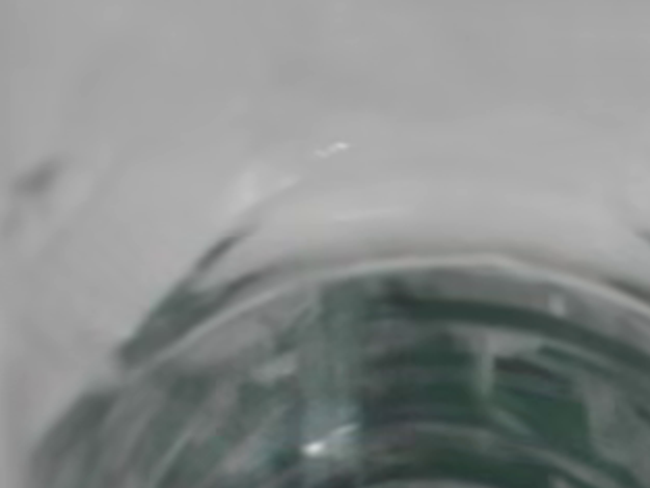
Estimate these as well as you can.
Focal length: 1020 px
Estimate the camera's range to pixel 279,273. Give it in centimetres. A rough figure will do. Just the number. 28
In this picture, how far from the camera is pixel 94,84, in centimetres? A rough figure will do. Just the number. 38
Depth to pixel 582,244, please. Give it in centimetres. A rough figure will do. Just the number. 29
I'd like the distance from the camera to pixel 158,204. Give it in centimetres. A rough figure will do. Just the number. 31
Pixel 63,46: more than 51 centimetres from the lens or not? No
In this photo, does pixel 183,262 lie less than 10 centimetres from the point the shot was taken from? No
